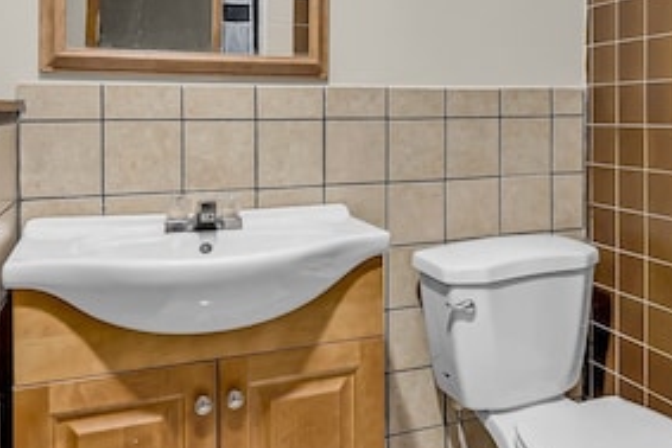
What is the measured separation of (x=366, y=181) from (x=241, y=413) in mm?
586

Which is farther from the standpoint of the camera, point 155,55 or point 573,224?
point 573,224

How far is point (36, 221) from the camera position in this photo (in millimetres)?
1502

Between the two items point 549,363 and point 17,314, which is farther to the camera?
point 549,363

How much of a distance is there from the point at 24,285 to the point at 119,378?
0.23 metres

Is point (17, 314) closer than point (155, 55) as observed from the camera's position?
Yes

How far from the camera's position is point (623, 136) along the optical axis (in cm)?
166

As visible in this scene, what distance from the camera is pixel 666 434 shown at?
1359 mm

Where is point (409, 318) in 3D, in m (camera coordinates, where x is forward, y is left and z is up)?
(1.75, -0.19, -0.23)

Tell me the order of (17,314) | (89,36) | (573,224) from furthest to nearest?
(573,224) → (89,36) → (17,314)

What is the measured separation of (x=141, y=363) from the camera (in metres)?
1.30

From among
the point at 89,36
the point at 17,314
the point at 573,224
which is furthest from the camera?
the point at 573,224

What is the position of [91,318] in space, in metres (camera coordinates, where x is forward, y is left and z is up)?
(1.26, 0.40, -0.15)

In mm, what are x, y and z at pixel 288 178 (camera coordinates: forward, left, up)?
(1623, 101, 112)

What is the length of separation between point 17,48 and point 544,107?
48.9 inches

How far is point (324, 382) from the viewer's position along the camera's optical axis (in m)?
1.41

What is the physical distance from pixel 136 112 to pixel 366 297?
0.64m

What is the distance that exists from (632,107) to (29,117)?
4.49 feet

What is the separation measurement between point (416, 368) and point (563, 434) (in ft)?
1.57

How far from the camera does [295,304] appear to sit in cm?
130

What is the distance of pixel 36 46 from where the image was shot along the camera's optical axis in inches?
58.2

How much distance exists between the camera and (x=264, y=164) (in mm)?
1609

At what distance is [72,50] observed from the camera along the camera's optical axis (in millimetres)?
1491
